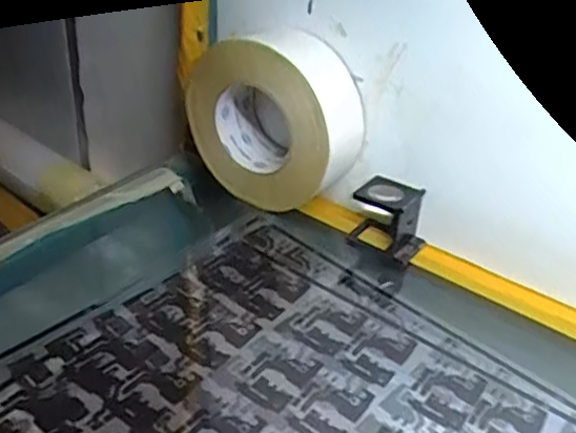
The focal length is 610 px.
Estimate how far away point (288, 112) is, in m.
0.47
